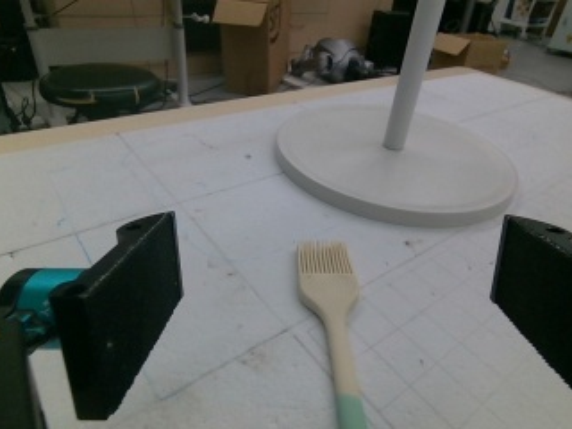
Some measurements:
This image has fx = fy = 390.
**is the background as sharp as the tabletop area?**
No, the background looks a bit softer and darker than the tabletop.

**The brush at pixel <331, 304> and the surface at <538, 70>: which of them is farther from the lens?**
Looking at the brush at pixel <331, 304> and the surface at <538, 70>, the one further back is the surface at <538, 70>.

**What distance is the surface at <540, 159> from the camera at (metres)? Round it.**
The image puts the surface at <540, 159> at a depth of 0.38 m.

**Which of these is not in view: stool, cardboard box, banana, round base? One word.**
Banana

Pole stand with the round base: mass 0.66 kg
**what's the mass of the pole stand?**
The pole stand's mass is 0.66 kg.

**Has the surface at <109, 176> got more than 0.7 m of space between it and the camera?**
no

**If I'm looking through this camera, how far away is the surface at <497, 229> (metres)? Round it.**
The distance between the lens and the surface at <497, 229> is 0.27 m.

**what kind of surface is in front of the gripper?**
White tabletop with drawn grid lines

